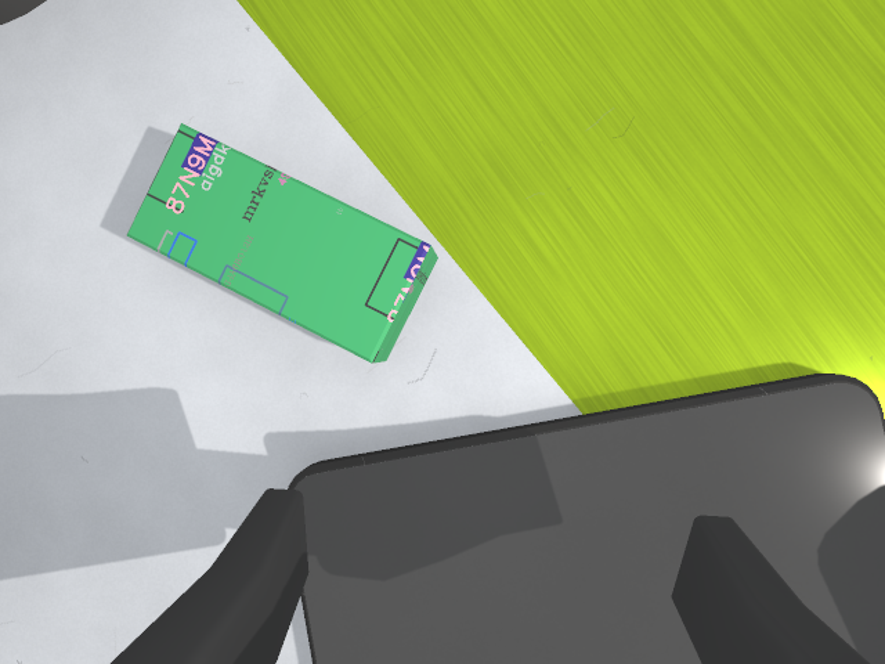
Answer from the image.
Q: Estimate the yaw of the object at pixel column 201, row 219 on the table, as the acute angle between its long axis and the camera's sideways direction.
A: 27 degrees
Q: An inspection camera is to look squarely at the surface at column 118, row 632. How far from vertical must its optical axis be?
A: 0 degrees
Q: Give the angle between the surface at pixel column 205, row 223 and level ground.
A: 0 degrees
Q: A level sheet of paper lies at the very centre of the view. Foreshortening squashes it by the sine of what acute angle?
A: 84 degrees
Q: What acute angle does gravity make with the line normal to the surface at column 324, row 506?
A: 0 degrees
